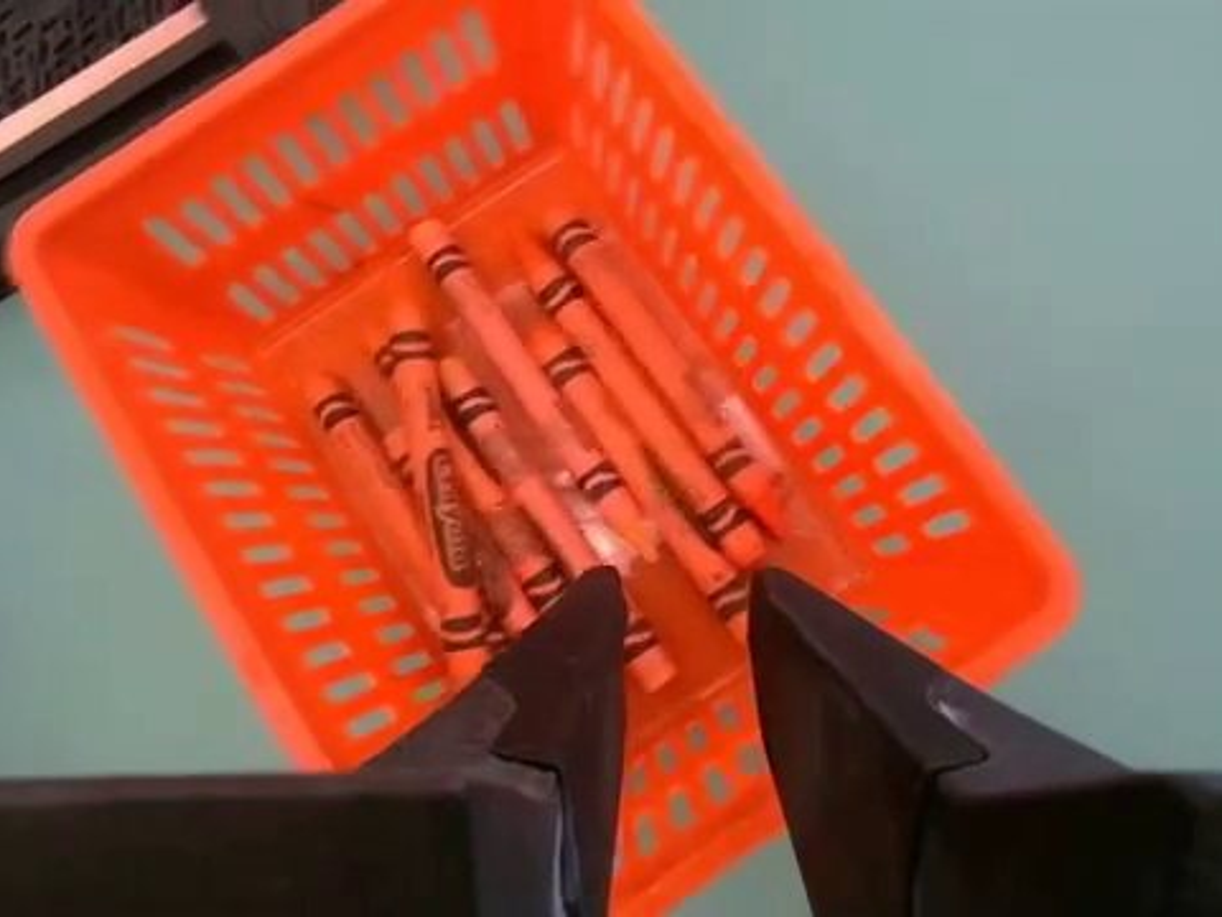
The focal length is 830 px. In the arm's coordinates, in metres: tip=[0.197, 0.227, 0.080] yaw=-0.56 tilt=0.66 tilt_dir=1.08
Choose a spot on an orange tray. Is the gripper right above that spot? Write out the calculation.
Orange tray: at (441, 110)
Going straight down, the gripper lands at: (677, 657)
Gap right in the picture ≈ -0.049 m
Gap up in the picture ≈ 0.113 m
Picture right, in the arm's axes = (cos(yaw), sin(yaw)) = (cos(-0.56), sin(-0.56)) = (0.847, -0.531)
Picture up, in the arm's axes = (-sin(yaw), cos(yaw)) = (0.531, 0.847)
Move = gap right × picture right + gap up × picture up = -0.049 × (0.847, -0.531) + 0.113 × (0.531, 0.847) = (0.019, 0.122) m
Goal = tip + move = (0.197, 0.227) + (0.019, 0.122) = (0.216, 0.349) m
Length of the move = √(0.019² + 0.122²) = 0.123 m
Lined up (within 0.02 m)? 0.123 ≥ 0.02, so no
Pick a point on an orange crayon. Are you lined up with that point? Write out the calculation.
Orange crayon: at (446, 266)
Going straight down, the gripper lands at: (677, 657)
Gap right in the picture ≈ -0.052 m
Gap up in the picture ≈ 0.088 m
Picture right, in the arm's axes = (cos(yaw), sin(yaw)) = (cos(-0.56), sin(-0.56)) = (0.847, -0.531)
Picture up, in the arm's axes = (-sin(yaw), cos(yaw)) = (0.531, 0.847)
Move = gap right × picture right + gap up × picture up = -0.052 × (0.847, -0.531) + 0.088 × (0.531, 0.847) = (0.003, 0.102) m
Goal = tip + move = (0.197, 0.227) + (0.003, 0.102) = (0.200, 0.329) m
Length of the move = √(0.003² + 0.102²) = 0.102 m
Lined up (within 0.02 m)? 0.102 ≥ 0.02, so no
